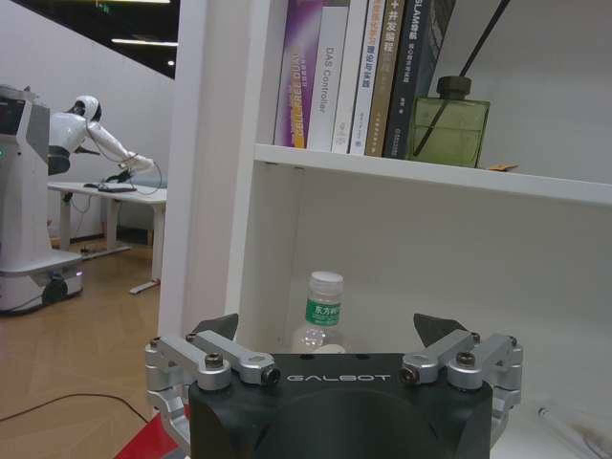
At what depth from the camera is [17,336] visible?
1.999 m

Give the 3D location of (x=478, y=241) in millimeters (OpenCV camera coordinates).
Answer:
(273, 11, 598)

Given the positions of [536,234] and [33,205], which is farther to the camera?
[33,205]

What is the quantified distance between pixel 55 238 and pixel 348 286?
11.150 ft

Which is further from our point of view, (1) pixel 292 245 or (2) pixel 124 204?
(2) pixel 124 204

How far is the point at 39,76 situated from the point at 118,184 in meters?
1.302

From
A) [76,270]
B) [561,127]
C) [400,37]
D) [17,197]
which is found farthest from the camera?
[76,270]

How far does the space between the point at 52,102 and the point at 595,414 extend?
4145 mm

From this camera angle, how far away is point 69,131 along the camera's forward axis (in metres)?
2.405

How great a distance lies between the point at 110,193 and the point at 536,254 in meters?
2.875

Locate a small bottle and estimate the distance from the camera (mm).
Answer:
(321, 312), 439 mm

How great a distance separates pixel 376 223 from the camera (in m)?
0.628

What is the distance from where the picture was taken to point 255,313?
19.77 inches

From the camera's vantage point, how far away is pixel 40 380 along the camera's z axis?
1.668 meters

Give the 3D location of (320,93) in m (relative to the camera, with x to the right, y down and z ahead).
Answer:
(0.016, -0.168, 0.444)

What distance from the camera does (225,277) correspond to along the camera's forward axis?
0.713 meters

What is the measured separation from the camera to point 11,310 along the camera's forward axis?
2178 mm

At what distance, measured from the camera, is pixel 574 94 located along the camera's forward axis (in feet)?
1.778
